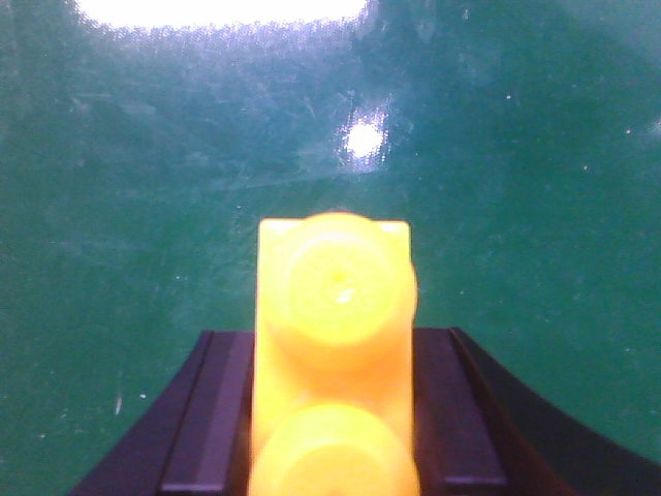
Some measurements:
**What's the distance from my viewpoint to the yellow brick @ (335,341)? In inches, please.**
3.3 inches

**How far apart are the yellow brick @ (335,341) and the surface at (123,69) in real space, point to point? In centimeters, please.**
23.7 centimeters

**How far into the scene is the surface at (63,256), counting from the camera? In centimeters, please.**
23.3 centimeters

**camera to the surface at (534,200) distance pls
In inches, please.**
9.7 inches

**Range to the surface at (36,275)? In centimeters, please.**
23.5 centimeters

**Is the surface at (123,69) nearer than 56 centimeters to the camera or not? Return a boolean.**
True

